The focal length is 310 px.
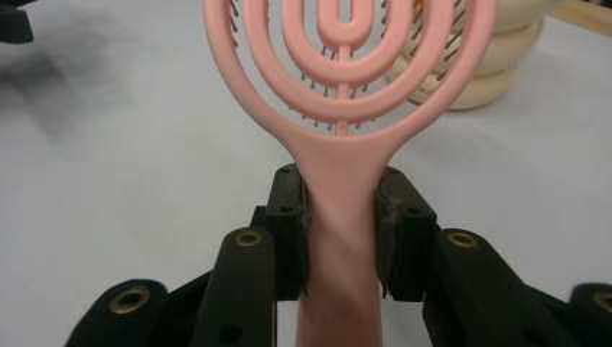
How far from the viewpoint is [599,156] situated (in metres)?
0.214

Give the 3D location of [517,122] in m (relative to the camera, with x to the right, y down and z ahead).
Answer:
(0.160, -0.038, 0.235)

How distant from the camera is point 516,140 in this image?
22.6 centimetres

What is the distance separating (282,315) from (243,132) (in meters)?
0.138

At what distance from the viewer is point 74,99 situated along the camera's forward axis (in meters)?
0.279

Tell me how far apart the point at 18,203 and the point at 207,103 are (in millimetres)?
150

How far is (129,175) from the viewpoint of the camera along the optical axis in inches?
8.92

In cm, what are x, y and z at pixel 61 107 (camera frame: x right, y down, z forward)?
(-21.4, -5.7, 27.3)

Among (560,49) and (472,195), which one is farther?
(560,49)

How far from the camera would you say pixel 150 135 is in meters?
0.249

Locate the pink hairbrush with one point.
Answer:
(347,93)

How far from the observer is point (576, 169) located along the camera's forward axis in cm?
20.9

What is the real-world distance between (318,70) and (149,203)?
179 mm

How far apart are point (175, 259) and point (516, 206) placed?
0.214 m

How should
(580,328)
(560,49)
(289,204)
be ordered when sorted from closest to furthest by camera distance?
(580,328)
(289,204)
(560,49)

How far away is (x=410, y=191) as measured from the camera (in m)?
0.083

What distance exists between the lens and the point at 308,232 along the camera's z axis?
0.289 ft

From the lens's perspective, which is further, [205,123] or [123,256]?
[205,123]
